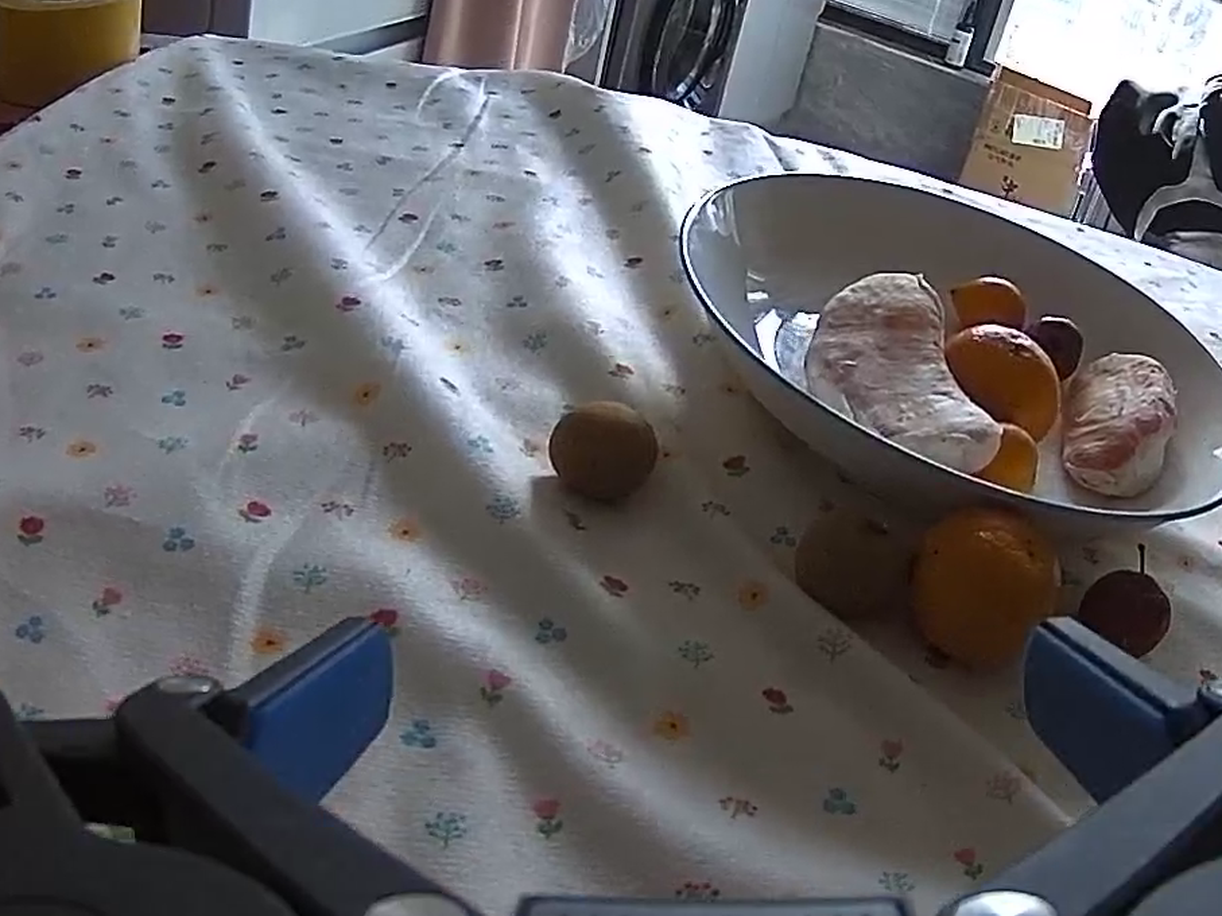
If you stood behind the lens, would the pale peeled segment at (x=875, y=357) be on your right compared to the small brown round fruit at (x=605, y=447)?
yes
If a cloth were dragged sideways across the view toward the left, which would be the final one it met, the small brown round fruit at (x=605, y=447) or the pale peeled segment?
the small brown round fruit
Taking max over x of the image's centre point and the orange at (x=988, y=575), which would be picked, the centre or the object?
the object
